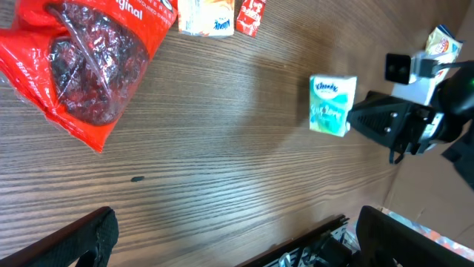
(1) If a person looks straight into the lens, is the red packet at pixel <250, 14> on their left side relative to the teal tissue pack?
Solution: no
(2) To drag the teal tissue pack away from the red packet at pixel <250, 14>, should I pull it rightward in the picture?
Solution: yes
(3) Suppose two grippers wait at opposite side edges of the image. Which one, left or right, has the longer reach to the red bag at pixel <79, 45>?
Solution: right
